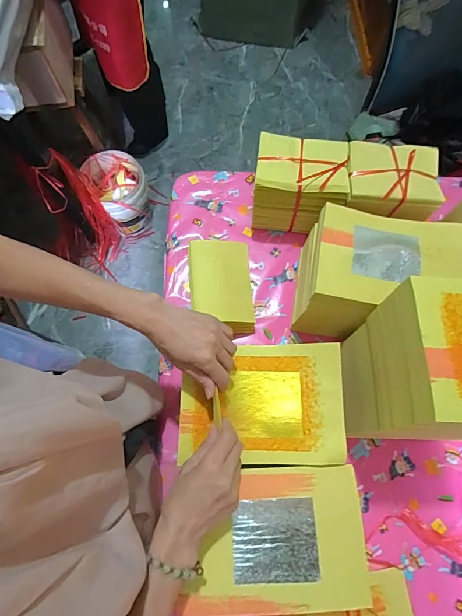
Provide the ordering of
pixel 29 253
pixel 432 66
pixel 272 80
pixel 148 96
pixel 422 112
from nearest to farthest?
pixel 29 253 < pixel 432 66 < pixel 422 112 < pixel 148 96 < pixel 272 80

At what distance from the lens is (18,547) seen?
221 mm

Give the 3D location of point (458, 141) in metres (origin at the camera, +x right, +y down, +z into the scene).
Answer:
(0.666, -0.487, 0.973)

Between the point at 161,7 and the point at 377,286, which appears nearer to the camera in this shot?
the point at 377,286

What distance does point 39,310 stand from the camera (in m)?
1.401

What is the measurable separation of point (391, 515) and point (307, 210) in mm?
541

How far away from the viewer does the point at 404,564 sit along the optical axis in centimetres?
53.5

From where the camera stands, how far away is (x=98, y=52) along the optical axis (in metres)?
1.144

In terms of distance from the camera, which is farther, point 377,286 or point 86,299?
point 377,286

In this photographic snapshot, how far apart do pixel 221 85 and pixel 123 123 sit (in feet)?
1.806

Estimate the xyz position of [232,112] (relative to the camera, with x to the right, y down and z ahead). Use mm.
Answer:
(9, -982, 1675)

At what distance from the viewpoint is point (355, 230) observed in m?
0.536

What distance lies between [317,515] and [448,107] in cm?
119.6

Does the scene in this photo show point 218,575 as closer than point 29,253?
No

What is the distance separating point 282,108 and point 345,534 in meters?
1.826

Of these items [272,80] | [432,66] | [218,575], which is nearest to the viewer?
[218,575]

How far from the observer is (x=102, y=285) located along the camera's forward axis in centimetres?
39.0

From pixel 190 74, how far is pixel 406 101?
3.792ft

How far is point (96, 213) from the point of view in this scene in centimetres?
130.3

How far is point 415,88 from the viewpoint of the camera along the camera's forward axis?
1.020m

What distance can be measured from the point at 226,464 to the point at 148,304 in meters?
0.202

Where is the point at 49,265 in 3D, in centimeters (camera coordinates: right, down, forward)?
(-20.1, -4.8, 37.1)

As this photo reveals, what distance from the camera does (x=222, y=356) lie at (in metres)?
0.419
